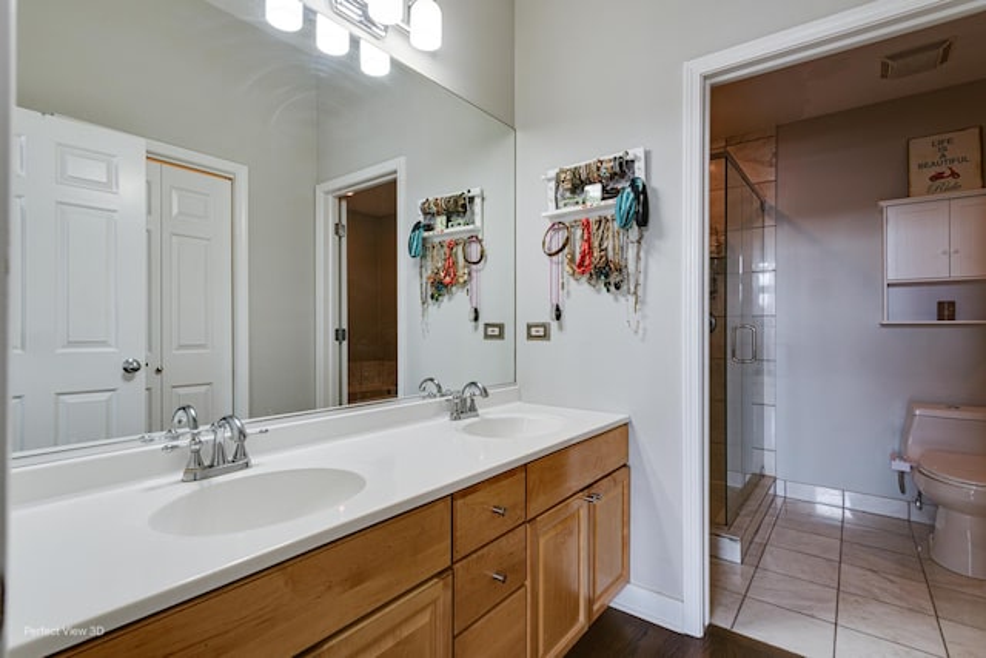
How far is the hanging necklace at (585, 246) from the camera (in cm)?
193.6
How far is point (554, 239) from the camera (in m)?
2.049
